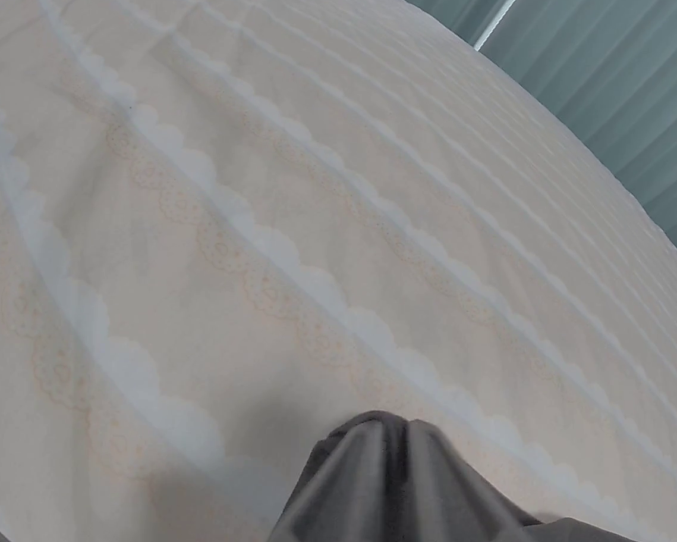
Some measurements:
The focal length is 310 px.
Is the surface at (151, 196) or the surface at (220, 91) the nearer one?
the surface at (151, 196)
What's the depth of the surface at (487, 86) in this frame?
52.3 centimetres
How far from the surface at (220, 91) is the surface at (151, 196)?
10.3 centimetres
